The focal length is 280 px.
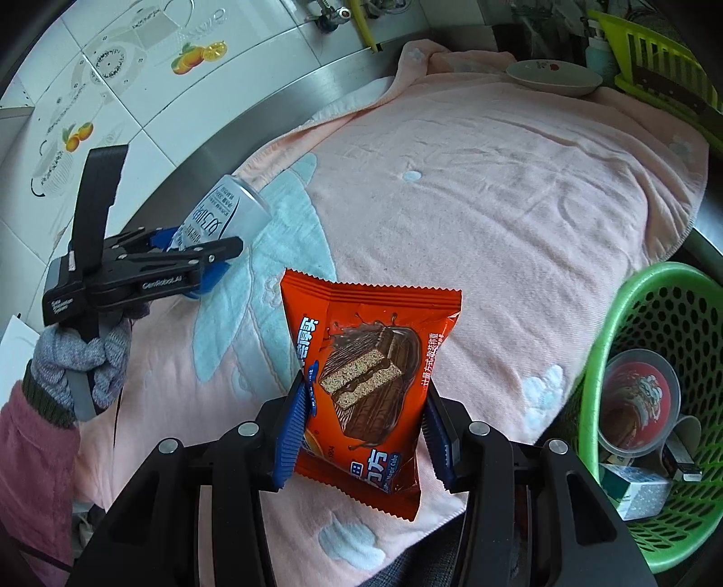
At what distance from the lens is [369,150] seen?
0.315 metres

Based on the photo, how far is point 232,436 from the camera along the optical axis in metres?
0.071

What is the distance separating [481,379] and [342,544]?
0.125 m

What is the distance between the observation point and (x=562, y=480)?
4.7 cm

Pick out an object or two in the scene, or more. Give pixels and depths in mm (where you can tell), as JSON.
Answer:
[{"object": "towel", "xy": [497, 217], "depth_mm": 186}, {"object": "snack wrapper", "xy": [366, 389], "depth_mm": 100}, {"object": "green basket", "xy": [601, 343]}]

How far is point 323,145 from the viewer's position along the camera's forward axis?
38.6cm

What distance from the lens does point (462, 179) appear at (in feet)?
0.728

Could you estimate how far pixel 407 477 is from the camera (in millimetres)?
93

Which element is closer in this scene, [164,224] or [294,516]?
[294,516]

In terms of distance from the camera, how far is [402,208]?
0.232m

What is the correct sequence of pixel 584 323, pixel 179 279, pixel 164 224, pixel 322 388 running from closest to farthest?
pixel 322 388, pixel 584 323, pixel 179 279, pixel 164 224

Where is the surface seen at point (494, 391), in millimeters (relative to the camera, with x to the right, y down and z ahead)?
(71, 45, 131)

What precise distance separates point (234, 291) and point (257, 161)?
260mm

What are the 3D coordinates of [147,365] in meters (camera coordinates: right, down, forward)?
(-0.279, 0.077, 0.279)

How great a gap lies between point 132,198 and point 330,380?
499mm

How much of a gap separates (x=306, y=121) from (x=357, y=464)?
0.516 m

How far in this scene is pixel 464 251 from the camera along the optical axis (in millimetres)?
183

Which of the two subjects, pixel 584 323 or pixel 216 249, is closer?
pixel 584 323
